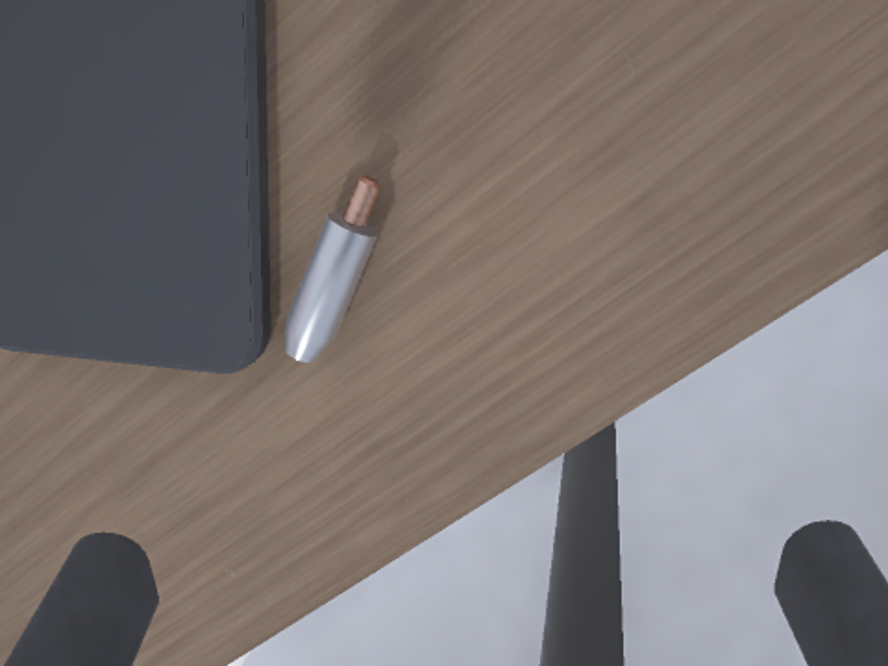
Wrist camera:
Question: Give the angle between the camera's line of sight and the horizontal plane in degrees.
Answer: Around 71 deg.

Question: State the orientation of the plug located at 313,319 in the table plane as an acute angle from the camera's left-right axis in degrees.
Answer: Around 66 deg.

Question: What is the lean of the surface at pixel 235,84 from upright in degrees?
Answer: Around 89 deg.

